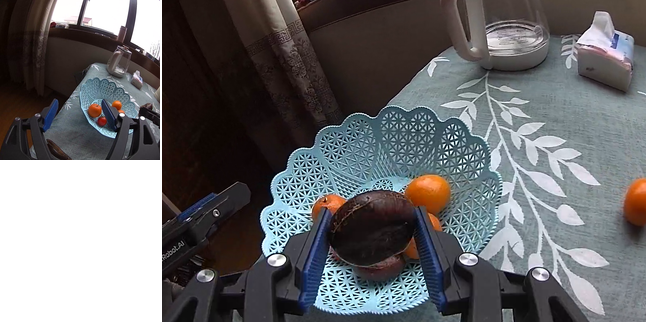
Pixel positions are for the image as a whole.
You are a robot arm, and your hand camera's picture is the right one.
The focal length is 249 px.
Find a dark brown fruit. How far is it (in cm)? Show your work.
Position in the image: (373, 230)
Edges: (330, 245), (414, 209)
Span in the image = sqrt((414 - 330)^2 + (245 - 209)^2) = 91 px
Physical span: about 4.0 cm
Distance from the camera = focal length * physical span / span in the image = 249 * 4.0 / 91 = 10.9 cm
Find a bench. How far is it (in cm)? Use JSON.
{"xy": [556, 110], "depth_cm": 24.2}
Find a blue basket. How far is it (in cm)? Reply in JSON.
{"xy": [358, 146], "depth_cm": 29.2}
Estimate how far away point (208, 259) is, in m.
1.300
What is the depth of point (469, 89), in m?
0.343
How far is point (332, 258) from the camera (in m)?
0.218
